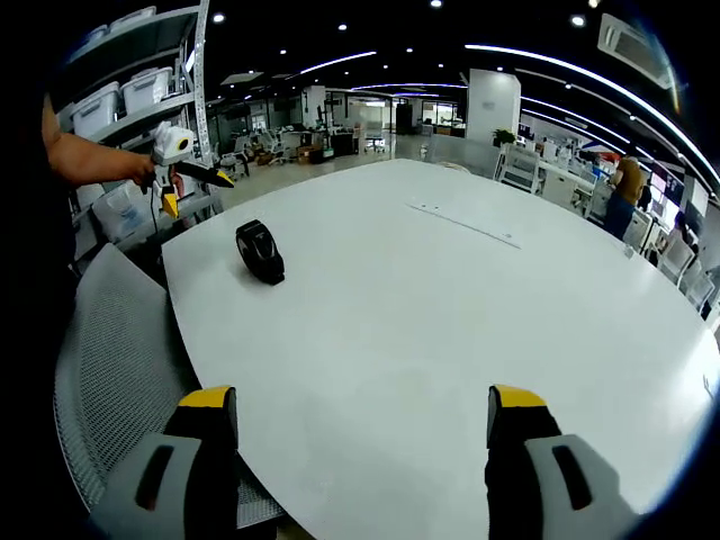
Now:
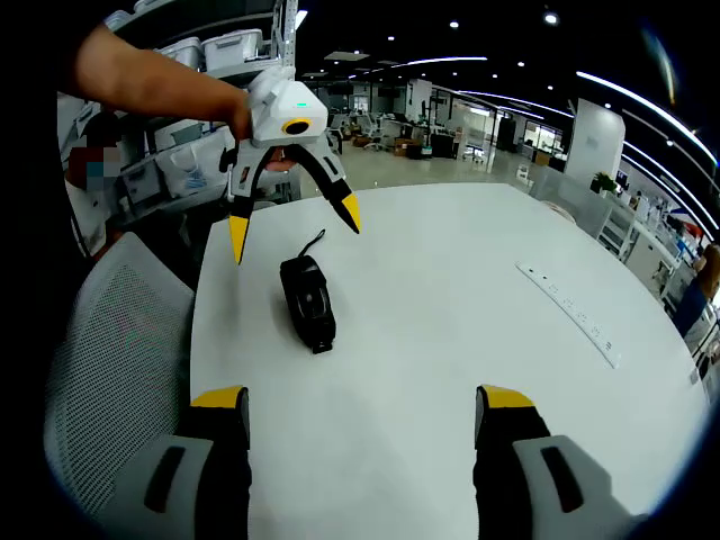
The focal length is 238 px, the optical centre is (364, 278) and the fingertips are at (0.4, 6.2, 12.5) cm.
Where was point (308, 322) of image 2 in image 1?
[265, 262]
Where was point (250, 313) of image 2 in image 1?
[217, 281]
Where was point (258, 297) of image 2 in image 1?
[219, 269]
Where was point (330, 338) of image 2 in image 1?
[281, 272]
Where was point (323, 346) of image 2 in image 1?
[277, 278]
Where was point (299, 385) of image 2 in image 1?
[265, 312]
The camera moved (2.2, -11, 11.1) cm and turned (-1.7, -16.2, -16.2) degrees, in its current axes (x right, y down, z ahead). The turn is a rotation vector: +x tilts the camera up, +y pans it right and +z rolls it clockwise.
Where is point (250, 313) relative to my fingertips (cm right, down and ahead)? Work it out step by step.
In image 1: (217, 281)
Lens distortion: too large to triangulate
Estimated depth ≈ 30.6 cm
Right of the camera ≈ -16.1 cm
Down from the camera ≈ 5.0 cm
Offset = (right, down, depth) - fingertips = (-16.1, 5.0, 30.6) - (0.4, 6.2, 12.5) = (-16.5, -1.2, 18.1) cm
Would the fingertips close on that exact spot? no
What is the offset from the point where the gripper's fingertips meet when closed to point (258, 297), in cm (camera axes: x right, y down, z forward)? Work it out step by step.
In image 1: (219, 269)
Lens distortion: too large to triangulate
Estimated depth ≈ 33.0 cm
Right of the camera ≈ -15.8 cm
Down from the camera ≈ 2.9 cm
Offset = (right, down, depth) - fingertips = (-15.8, 2.9, 33.0) - (0.4, 6.2, 12.5) = (-16.2, -3.3, 20.5) cm
Would the fingertips close on that exact spot? no
